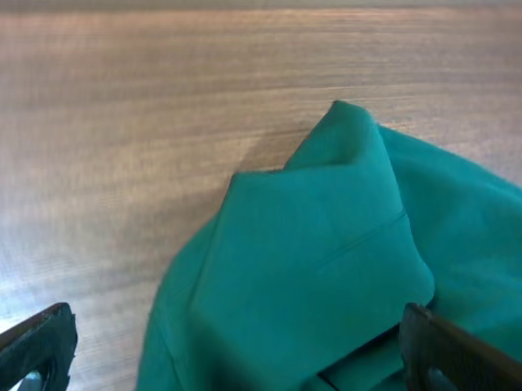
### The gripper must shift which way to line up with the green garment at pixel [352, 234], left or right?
right

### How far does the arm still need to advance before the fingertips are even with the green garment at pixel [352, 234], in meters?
0.068

